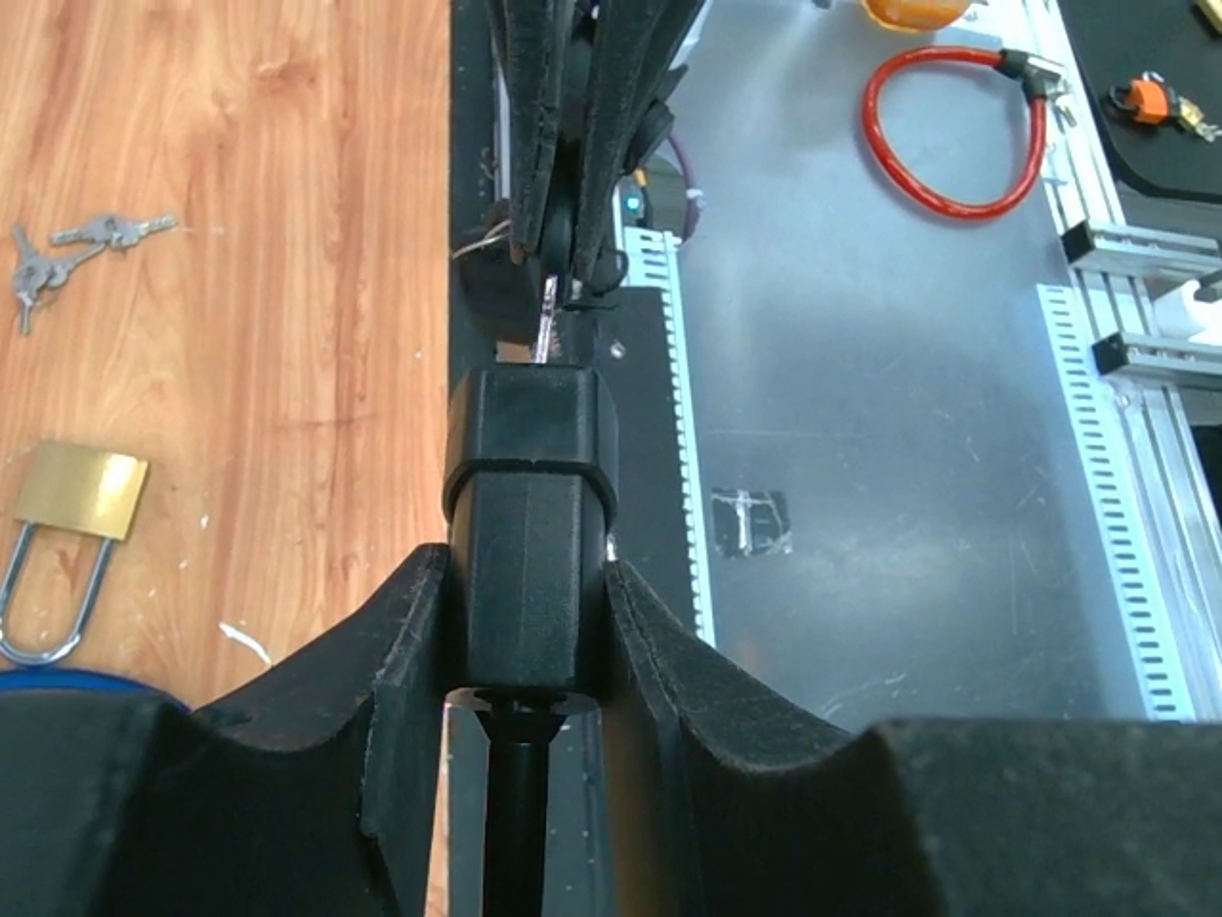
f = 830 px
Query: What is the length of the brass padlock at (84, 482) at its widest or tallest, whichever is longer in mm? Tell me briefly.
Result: Lengthwise, the brass padlock at (84, 482) comes in at around 114 mm.
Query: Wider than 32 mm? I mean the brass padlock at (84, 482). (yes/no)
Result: yes
